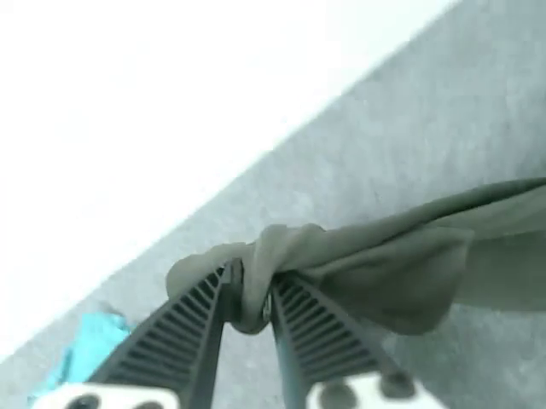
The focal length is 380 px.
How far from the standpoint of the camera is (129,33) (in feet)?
1.26

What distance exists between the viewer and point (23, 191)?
1.403 ft

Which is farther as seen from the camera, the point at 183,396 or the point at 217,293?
the point at 217,293

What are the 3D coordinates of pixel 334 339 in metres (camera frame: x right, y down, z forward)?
(0.015, 0.032, 0.093)

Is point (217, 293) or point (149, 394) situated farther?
point (217, 293)

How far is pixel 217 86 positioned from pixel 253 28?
78mm

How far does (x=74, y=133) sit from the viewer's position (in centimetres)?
42.2

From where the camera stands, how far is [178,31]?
1.324 ft

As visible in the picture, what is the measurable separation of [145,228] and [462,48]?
1.626 feet

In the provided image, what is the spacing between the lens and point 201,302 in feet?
0.36

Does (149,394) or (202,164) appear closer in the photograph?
(149,394)

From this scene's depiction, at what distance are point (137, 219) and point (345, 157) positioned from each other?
293 mm

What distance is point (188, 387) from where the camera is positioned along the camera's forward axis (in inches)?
3.17

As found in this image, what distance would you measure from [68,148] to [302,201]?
28.0 centimetres

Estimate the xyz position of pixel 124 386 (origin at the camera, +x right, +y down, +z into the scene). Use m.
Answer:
(-0.030, 0.036, 0.078)

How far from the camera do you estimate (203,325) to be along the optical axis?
0.326 ft

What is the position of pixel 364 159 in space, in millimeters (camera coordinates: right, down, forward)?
(118, -59, 490)

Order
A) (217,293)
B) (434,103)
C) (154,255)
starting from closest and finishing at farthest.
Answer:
1. (217,293)
2. (434,103)
3. (154,255)

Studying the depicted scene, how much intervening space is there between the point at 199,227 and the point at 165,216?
5.1cm

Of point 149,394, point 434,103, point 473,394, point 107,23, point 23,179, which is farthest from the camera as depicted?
point 434,103

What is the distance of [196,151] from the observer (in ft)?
1.67

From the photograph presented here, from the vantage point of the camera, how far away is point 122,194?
49.6 cm

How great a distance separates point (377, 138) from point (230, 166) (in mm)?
204
